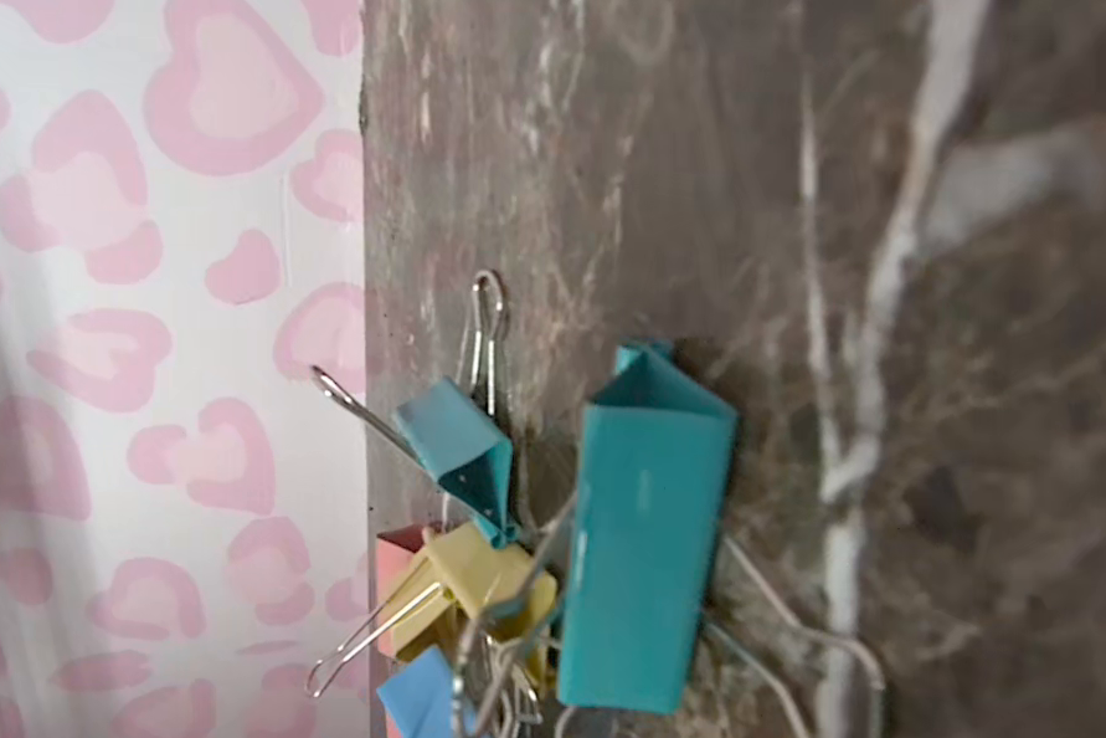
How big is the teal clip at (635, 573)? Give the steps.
Real size ≈ 5.2 cm
Endpoints: (613, 707), (670, 361)
Apparent size = √((670 − 613)² + (707 − 361)²) = 351 px
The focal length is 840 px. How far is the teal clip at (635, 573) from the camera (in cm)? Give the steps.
Depth = focal length × real size / apparent size = 840 × 5.2 / 351 = 12.4 cm
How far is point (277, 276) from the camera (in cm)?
41.7
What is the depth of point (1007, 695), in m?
0.08
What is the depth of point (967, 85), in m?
0.08
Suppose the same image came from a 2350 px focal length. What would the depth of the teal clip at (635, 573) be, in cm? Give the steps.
Depth = focal length × real size / apparent size = 2350 × 5.2 / 351 = 34.8 cm
